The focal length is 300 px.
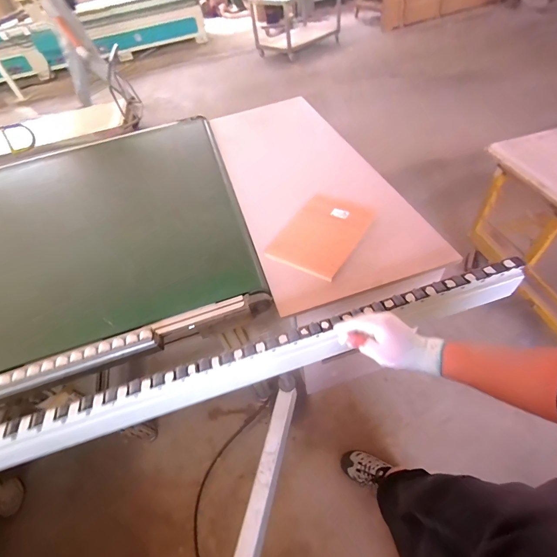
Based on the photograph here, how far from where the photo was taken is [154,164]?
1.49 m

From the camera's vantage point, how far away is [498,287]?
698mm

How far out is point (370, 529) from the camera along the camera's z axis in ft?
3.77

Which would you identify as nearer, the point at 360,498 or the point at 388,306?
the point at 388,306

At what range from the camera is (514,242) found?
4.717 ft

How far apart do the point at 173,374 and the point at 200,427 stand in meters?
0.95

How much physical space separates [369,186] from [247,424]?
3.975 ft

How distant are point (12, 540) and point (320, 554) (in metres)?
1.24

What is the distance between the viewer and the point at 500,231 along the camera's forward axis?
4.917 ft

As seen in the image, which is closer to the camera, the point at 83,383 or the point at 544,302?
the point at 83,383

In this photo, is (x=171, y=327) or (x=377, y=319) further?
(x=171, y=327)

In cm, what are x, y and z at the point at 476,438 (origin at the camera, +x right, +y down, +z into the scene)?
(83.3, 67.5, 126.2)

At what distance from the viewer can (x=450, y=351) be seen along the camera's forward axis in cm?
45.1

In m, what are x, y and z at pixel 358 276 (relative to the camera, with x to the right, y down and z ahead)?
(0.250, -0.007, 0.942)

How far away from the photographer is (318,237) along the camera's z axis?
40.05 inches

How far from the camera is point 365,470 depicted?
118.6cm

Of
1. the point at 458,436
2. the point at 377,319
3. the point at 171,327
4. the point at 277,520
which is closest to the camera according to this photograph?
the point at 377,319

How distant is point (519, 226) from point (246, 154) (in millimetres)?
1322

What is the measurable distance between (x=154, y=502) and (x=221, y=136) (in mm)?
1759

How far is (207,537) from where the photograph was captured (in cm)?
115.1

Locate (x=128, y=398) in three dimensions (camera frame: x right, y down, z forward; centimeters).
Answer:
(-30.9, 24.8, 61.4)

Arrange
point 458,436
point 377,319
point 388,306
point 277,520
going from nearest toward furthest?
point 377,319
point 388,306
point 277,520
point 458,436

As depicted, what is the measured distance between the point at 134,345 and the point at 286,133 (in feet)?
4.13
